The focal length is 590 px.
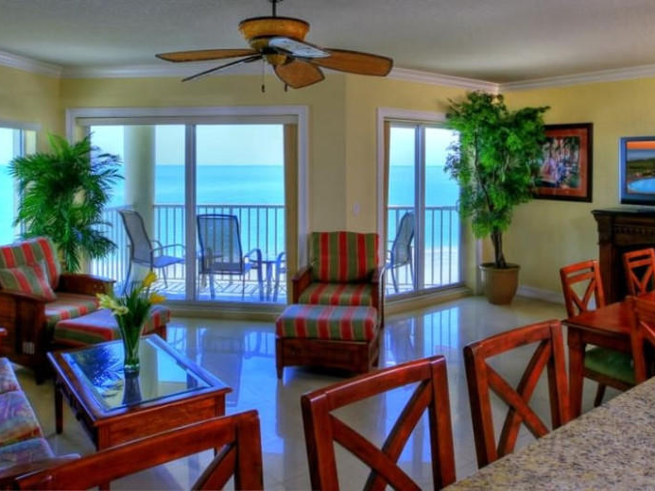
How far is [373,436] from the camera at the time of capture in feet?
10.7

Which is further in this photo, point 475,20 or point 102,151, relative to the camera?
point 102,151

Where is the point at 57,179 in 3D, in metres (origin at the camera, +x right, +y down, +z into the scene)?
(-2.28, -0.56, 4.98)

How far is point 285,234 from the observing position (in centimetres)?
584

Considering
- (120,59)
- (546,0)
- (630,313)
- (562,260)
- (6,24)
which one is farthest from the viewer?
(562,260)

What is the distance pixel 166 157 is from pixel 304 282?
6.94ft

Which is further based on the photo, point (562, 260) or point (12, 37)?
point (562, 260)

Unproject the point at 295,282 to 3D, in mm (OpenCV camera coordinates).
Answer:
(-264, 307, 4844)

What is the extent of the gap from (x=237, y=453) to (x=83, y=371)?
2.25 metres

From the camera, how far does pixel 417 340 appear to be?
5.10 m

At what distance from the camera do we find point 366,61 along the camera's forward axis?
3.01m

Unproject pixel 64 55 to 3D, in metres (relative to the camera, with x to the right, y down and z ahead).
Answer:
(-2.29, -1.66, 5.13)

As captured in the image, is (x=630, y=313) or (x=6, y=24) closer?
(x=630, y=313)

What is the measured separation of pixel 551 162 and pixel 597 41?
2055mm

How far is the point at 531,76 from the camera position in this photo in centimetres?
614

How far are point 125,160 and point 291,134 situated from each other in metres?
1.77

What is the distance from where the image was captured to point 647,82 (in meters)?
5.56

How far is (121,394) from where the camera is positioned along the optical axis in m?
2.75

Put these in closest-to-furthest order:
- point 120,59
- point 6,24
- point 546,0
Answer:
point 546,0, point 6,24, point 120,59

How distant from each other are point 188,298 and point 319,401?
5.08 meters

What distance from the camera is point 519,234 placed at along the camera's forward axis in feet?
22.2

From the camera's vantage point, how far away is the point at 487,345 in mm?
1540

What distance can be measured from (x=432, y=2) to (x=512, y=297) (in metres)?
3.87
